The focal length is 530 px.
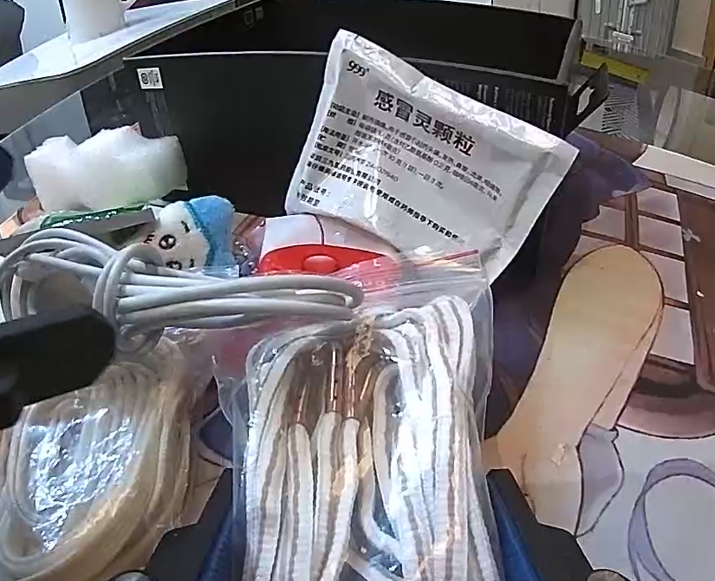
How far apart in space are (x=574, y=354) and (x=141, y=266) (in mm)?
129

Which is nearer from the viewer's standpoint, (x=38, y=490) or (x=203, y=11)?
(x=38, y=490)

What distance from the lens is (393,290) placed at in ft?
0.483

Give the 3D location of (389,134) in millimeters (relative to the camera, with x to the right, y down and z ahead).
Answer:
(10, -50, 165)

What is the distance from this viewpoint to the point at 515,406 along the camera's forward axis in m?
0.145

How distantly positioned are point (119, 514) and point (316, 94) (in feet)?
0.469

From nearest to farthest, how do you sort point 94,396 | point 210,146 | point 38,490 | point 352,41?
1. point 38,490
2. point 94,396
3. point 352,41
4. point 210,146

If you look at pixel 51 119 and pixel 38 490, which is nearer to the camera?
pixel 38 490

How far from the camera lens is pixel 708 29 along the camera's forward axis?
169.0 cm

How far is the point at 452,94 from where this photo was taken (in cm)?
15.3

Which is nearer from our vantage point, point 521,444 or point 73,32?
point 521,444

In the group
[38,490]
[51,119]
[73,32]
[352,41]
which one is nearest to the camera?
[38,490]

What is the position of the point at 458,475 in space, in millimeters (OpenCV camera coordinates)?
(20, 36, 99)

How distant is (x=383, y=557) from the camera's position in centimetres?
9.1

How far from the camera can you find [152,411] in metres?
0.128

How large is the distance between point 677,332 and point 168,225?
0.178 m

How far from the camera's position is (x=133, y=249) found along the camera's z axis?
0.394 ft

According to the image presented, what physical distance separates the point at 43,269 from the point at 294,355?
85 millimetres

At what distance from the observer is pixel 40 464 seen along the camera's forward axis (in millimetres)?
115

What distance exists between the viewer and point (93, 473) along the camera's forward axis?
0.112 metres

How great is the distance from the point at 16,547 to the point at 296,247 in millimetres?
119

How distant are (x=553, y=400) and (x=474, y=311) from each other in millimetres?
39

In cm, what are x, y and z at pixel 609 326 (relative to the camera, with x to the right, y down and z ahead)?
(8.6, 1.1, 16.7)
